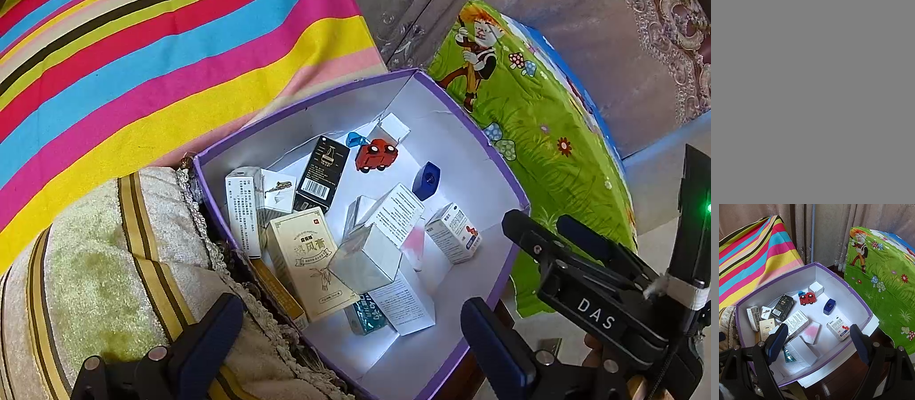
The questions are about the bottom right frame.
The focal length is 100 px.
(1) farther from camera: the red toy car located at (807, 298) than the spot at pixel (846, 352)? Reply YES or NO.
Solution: YES.
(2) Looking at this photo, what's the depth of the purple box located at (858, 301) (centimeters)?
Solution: The purple box located at (858, 301) sits about 23.8 centimeters away.
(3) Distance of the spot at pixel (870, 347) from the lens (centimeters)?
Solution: About 6.8 centimeters.
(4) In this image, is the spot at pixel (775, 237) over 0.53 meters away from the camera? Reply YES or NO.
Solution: NO.
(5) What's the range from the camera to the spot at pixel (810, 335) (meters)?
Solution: Estimated at 0.249 meters.
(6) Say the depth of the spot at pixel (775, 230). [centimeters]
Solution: Roughly 26.9 centimeters from the viewpoint.
